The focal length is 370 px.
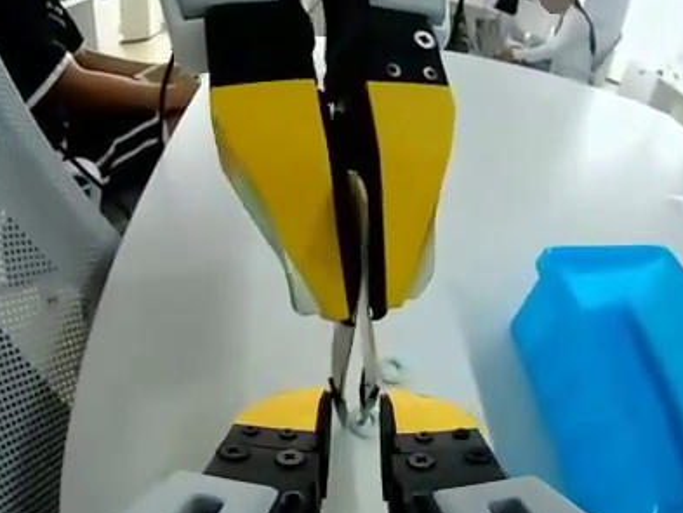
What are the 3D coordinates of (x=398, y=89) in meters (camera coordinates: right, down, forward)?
(0.011, -0.034, 0.069)

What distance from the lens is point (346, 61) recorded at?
73 mm

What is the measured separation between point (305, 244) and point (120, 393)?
5.40 inches

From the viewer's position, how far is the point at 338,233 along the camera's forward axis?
0.066 metres

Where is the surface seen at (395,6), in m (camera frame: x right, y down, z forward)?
(0.012, -0.059, 0.072)

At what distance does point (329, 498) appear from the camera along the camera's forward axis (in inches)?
4.79

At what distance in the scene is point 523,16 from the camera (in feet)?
6.438

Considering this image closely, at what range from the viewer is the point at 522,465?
5.19 inches

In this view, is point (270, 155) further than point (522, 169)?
No

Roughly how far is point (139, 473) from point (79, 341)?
0.283 feet

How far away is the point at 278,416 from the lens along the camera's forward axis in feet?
0.299

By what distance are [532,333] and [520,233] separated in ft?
0.337

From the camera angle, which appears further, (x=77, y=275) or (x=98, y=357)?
(x=77, y=275)

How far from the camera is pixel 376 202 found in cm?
6.9

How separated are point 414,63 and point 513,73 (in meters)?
0.651

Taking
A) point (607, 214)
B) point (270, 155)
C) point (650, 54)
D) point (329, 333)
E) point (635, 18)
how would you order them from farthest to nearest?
point (650, 54), point (635, 18), point (607, 214), point (329, 333), point (270, 155)

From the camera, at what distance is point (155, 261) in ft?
0.638
